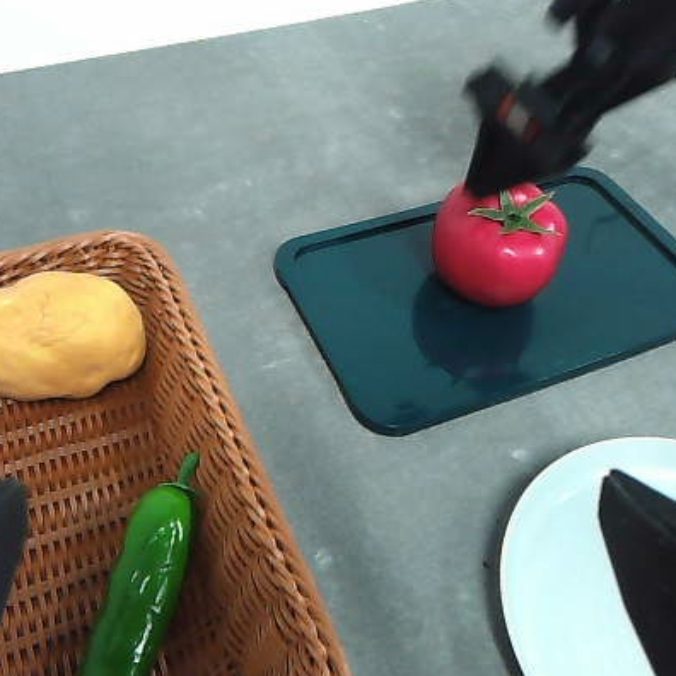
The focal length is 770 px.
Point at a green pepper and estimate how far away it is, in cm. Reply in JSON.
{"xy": [145, 577], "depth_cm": 33.1}
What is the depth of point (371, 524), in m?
0.40
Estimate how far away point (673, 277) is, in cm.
53.4
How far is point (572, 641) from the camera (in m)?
0.36
